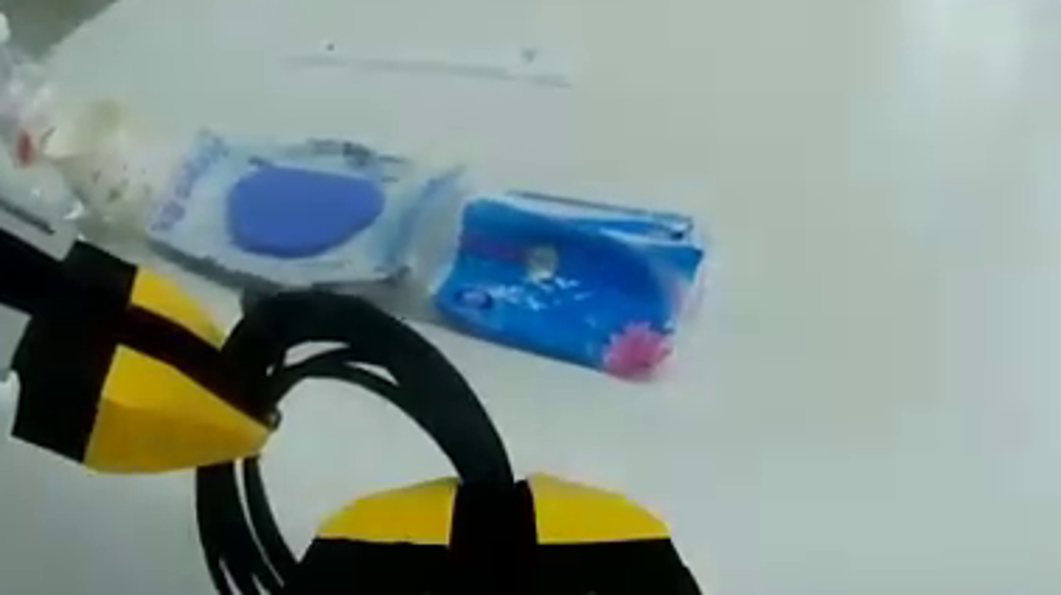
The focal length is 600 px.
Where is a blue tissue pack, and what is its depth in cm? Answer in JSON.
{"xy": [568, 279], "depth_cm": 31.7}
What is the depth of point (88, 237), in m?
0.388
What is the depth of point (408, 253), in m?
0.311
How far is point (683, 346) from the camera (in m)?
0.289
